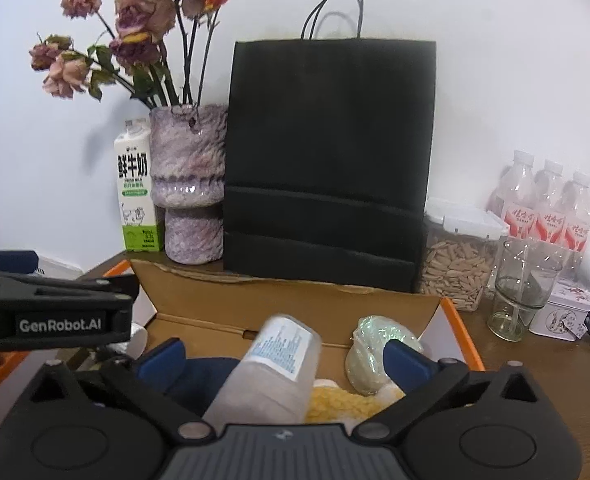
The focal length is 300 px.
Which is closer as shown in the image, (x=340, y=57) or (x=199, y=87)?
(x=340, y=57)

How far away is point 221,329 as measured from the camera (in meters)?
0.305

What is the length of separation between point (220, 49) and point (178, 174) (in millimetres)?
237

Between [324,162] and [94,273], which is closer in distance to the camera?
[324,162]

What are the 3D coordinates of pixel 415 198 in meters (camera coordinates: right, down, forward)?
(0.136, -0.049, 0.324)

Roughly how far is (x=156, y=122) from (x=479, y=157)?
1.543ft

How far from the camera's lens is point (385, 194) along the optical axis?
13.30 inches

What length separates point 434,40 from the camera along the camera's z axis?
13.54 inches

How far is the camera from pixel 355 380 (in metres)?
0.231

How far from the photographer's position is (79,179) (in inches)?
24.62

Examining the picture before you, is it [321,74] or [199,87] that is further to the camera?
[199,87]

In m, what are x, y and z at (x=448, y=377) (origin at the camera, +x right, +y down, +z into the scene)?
(0.045, 0.039, 0.074)

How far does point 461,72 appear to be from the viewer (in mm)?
350

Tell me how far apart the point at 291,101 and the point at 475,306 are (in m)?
0.353

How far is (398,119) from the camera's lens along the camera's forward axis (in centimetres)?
30.4

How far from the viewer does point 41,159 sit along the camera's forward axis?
651mm

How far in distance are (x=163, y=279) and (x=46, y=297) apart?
0.218m
